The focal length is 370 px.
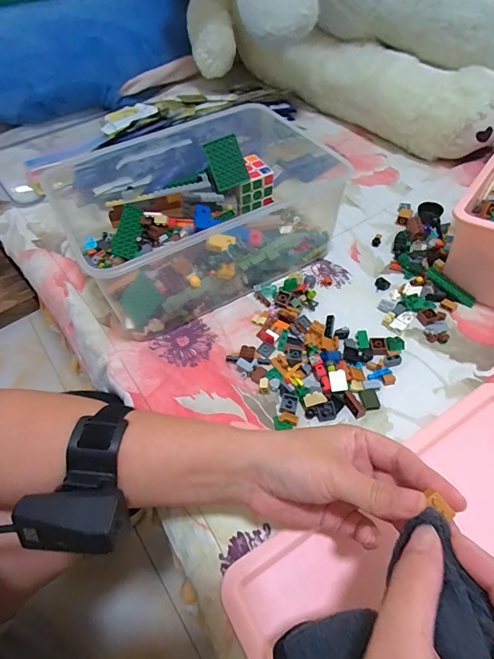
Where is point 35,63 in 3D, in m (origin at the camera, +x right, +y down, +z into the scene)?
(-0.405, -0.509, 0.708)

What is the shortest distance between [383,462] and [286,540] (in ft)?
0.340

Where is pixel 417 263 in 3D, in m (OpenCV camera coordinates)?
(0.220, -0.085, 0.476)

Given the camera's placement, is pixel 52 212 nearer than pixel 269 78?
Yes

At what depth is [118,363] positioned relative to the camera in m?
0.404

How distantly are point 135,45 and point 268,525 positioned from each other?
3.247 ft

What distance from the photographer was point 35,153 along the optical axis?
0.717 meters

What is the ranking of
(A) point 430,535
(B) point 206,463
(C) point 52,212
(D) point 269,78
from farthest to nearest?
1. (D) point 269,78
2. (C) point 52,212
3. (B) point 206,463
4. (A) point 430,535

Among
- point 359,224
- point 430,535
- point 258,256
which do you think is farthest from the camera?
point 359,224

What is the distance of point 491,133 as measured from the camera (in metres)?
0.551

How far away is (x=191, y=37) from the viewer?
0.787 m

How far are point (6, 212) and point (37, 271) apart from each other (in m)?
0.178

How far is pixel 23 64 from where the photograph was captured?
68.5cm

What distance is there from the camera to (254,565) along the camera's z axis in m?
0.282

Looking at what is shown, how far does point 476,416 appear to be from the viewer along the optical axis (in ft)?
1.111

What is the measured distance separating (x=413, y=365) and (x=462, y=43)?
56.3 centimetres

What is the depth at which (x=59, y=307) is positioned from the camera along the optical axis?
0.486 metres

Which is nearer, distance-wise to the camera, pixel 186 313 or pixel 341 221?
pixel 186 313

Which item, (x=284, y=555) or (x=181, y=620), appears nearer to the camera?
(x=284, y=555)

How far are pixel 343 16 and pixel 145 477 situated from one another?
0.790m

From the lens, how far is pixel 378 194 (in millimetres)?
578

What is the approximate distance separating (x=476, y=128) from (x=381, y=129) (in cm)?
16.0

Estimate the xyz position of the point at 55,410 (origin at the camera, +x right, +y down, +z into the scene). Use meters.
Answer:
(-0.149, 0.063, 0.287)
